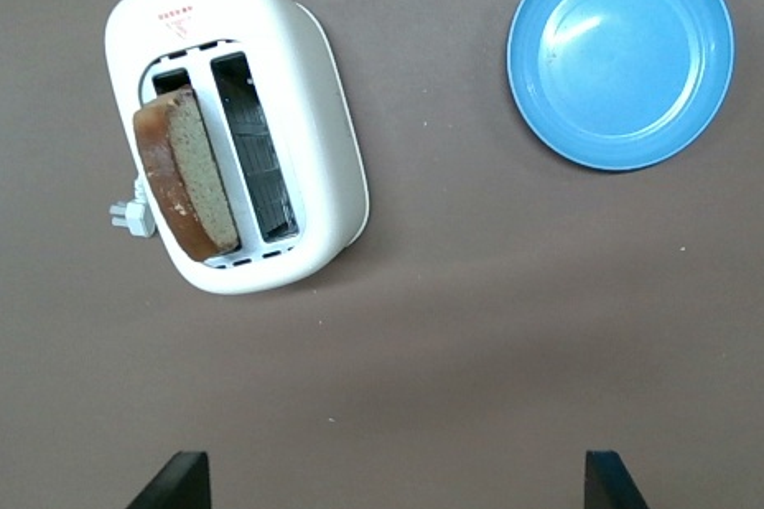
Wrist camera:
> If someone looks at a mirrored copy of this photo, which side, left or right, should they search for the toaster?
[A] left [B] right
B
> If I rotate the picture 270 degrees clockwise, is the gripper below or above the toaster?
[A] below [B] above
B
